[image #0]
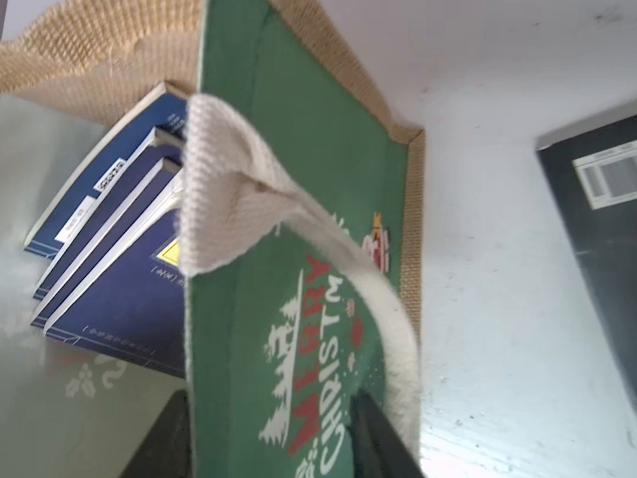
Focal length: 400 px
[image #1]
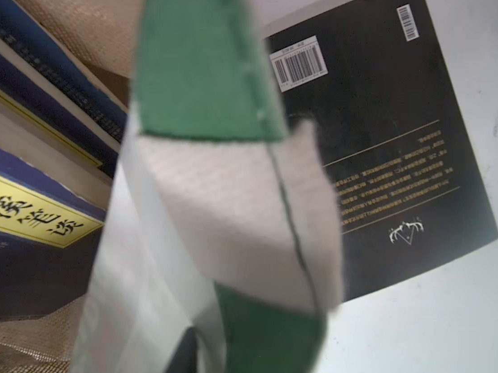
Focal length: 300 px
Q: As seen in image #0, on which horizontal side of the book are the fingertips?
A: right
